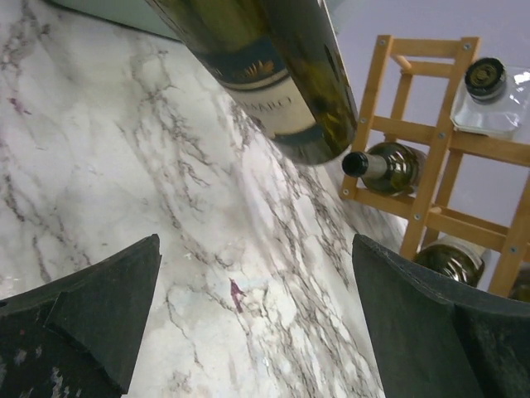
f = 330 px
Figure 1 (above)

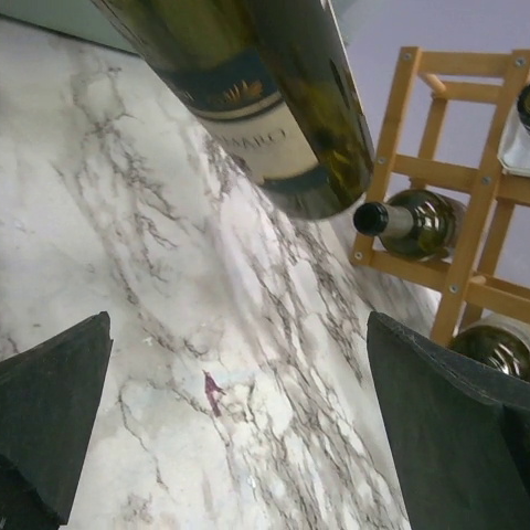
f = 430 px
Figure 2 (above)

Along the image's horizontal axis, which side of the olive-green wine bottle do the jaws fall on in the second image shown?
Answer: left
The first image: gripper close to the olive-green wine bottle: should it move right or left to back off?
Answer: left
